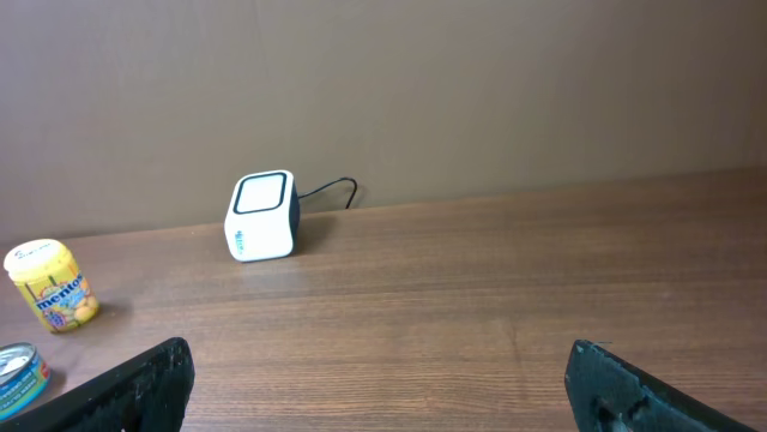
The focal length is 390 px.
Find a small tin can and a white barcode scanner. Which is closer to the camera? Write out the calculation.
Small tin can: pixel (25, 372), depth: about 35.1 cm
White barcode scanner: pixel (265, 210), depth: about 52.3 cm
Compare the depths: 35.1 < 52.3
Closer: small tin can
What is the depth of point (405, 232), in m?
0.55
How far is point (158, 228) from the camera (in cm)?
71.3
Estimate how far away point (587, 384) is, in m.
0.09
